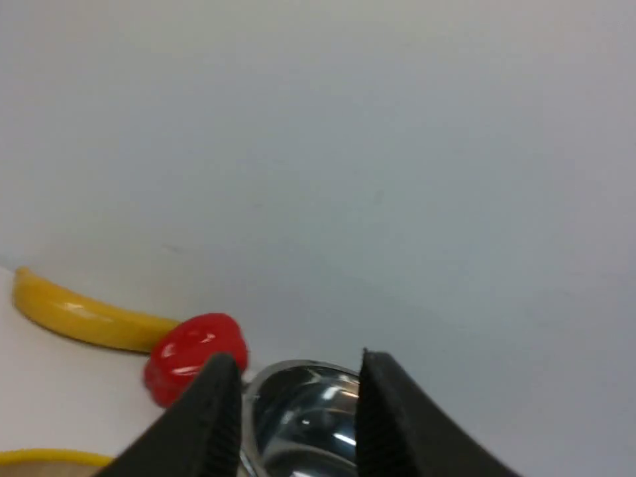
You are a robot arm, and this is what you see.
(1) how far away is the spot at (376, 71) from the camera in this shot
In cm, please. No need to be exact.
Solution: About 53 cm.
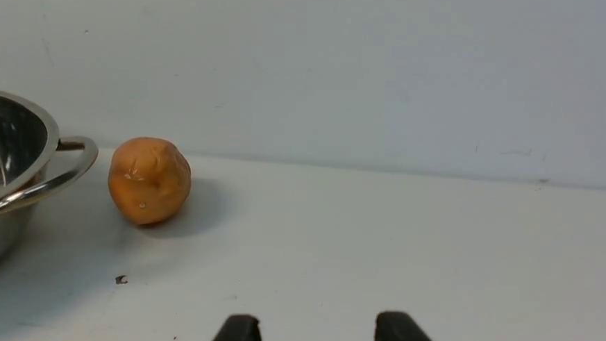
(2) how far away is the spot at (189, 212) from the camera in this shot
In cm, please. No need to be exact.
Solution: About 54 cm.
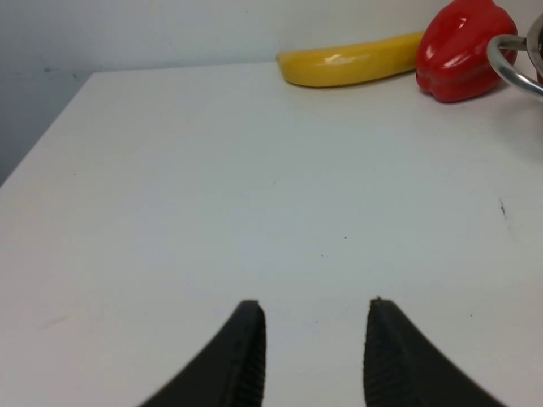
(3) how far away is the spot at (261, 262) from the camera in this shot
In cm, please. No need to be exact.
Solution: About 32 cm.
